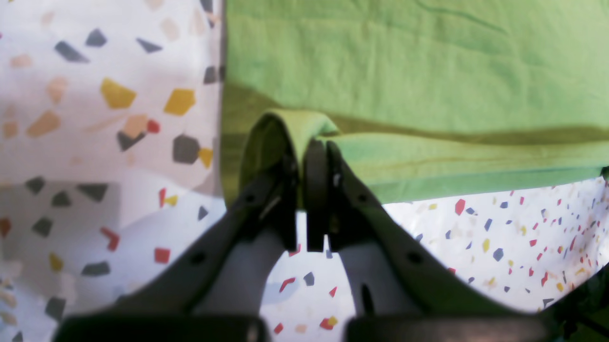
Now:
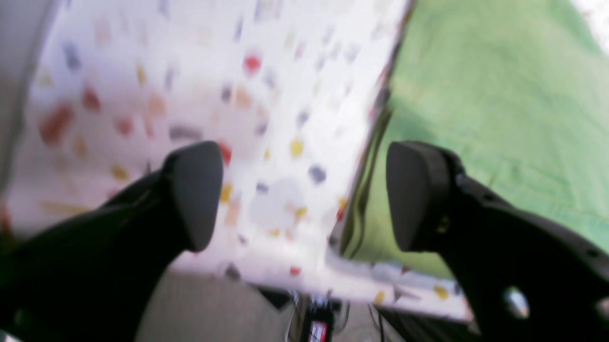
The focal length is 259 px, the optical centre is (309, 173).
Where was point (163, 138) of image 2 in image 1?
out of view
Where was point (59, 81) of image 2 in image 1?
out of view
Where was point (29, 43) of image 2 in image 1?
out of view
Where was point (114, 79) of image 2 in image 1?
out of view
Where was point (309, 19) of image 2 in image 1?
out of view
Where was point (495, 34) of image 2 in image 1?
[332, 62]
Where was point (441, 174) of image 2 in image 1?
on the gripper
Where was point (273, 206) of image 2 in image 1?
out of view
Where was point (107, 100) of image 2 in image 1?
out of view
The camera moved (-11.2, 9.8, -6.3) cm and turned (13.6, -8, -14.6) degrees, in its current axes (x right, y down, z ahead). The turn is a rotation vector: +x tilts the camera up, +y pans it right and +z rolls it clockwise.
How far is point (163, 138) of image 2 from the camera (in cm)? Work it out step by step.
Match in image 1: out of view, so can't triangulate
Estimated depth ≈ 16.0 cm
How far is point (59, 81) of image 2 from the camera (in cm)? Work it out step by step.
Match in image 1: out of view, so can't triangulate
Estimated depth ≈ 14.4 cm
